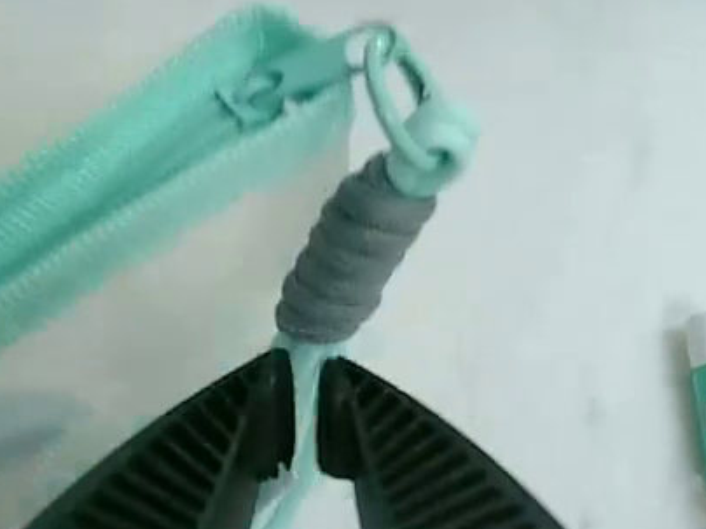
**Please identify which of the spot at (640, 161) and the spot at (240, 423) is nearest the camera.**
The spot at (240, 423)

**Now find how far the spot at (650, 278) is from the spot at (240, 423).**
26.8cm

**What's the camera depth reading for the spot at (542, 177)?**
36.0cm

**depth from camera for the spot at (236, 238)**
34.8cm

